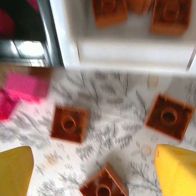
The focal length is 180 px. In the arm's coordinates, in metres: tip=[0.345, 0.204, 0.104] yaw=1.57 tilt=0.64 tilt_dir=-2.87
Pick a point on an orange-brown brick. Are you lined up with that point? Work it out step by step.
Orange-brown brick: pixel (102, 186)
Where the gripper would land if it went straight down: (110, 136)
Gap right in the image ≈ -0.006 m
Gap up in the image ≈ -0.040 m
Image right, in the arm's axes = (cos(yaw), sin(yaw)) = (cos(1.57), sin(1.57)) = (0.001, 1.000)
Image up, in the arm's axes = (-sin(yaw), cos(yaw)) = (-1.000, 0.001)
Move = gap right · image right + gap up · image up = -0.006 · (0.001, 1.000) + (-0.040) · (-1.000, 0.001) = (0.040, -0.006) m
New position = tip + move = (0.345, 0.204) + (0.040, -0.006) = (0.385, 0.198) m
Distance to move = √(0.040² + (-0.006)²) = 0.040 m
Lined up (within 0.02 m)? 0.040 ≥ 0.02, so no
